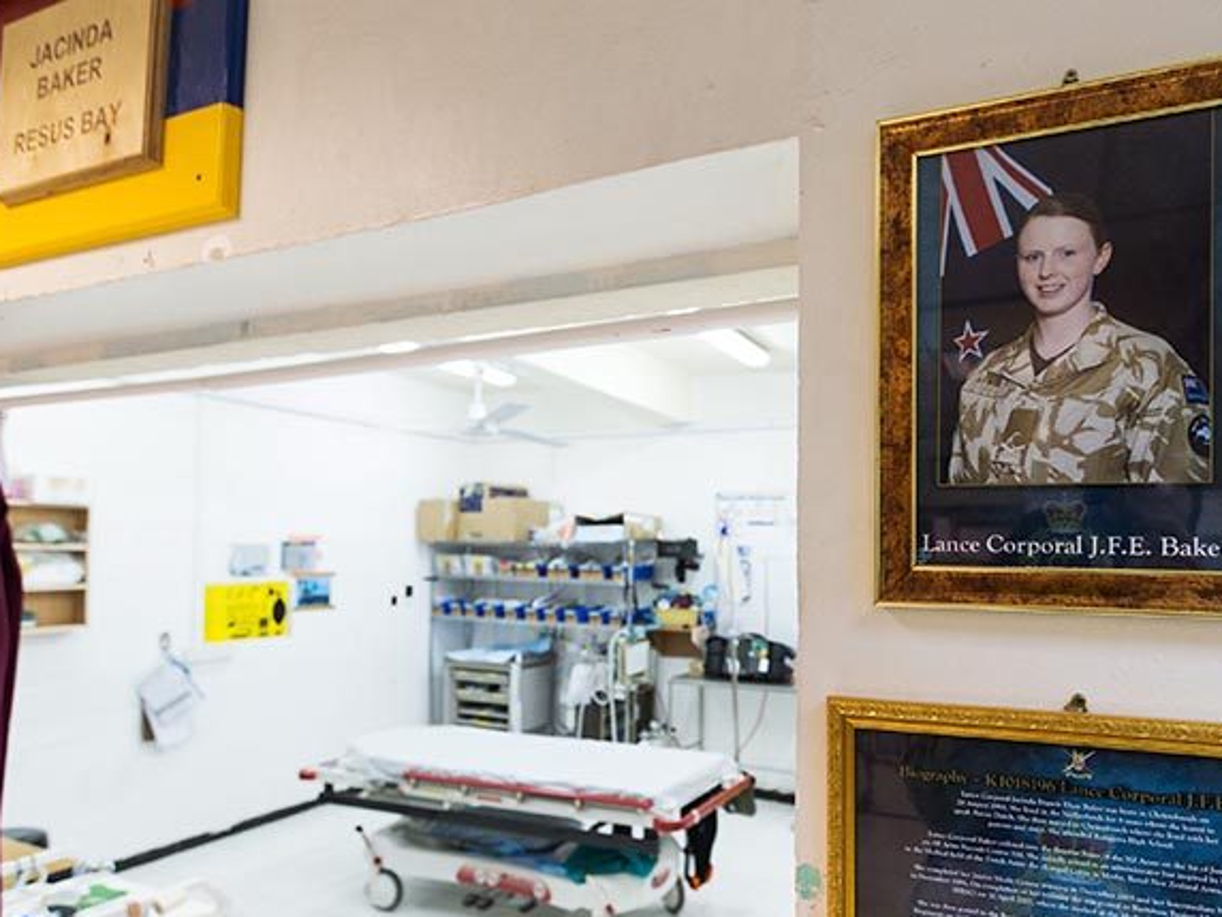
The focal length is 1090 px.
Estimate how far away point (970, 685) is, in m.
1.306
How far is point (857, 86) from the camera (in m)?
1.353
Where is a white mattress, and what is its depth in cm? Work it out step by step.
Pixel: (541, 764)
Endpoints: (353, 747), (738, 776)
Size in the image = √((738 − 353)² + (776 − 747)²) = 386 px
True size ≈ 145.1 cm
Depth = focal length × true size / size in the image = 1090 × 145.1 / 386 = 409.7 cm
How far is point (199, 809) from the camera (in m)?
4.588
